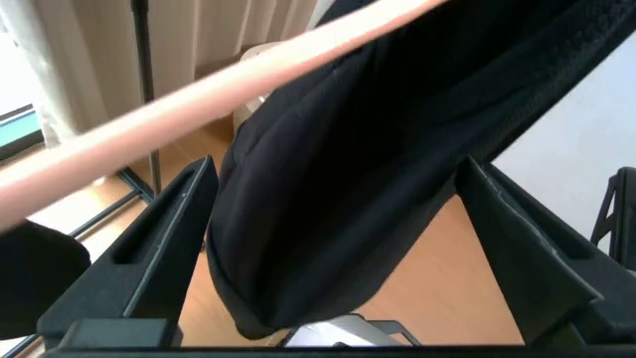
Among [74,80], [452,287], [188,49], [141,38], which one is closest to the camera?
[141,38]

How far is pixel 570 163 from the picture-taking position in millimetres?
1185

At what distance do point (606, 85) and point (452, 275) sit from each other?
829 mm

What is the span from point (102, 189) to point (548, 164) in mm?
1625

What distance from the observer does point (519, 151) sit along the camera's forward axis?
4.195 ft

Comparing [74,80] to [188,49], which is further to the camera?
[188,49]

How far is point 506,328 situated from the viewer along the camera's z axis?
1.26 metres

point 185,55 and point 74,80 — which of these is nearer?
point 74,80

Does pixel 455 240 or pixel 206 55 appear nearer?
pixel 206 55

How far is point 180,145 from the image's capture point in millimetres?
1215

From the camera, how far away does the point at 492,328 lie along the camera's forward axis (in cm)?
123.7

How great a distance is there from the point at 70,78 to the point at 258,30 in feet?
2.03

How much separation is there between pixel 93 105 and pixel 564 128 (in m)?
1.50

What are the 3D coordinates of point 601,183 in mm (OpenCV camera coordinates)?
(1042, 16, 1158)

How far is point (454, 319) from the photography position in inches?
47.34

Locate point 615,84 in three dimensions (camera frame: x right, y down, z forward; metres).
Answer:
(0.930, -0.294, 0.989)

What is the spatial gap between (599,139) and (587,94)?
0.554 feet

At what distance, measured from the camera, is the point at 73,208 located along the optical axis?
1.02m

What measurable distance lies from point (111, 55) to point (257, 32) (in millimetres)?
495

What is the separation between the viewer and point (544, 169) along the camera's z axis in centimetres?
125.6

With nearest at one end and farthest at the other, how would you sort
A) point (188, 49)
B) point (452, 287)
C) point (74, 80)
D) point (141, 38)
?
point (141, 38), point (74, 80), point (188, 49), point (452, 287)

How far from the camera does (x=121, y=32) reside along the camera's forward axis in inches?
29.36

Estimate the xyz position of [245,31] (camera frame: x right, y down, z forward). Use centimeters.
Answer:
(-22.6, -48.5, 105.4)
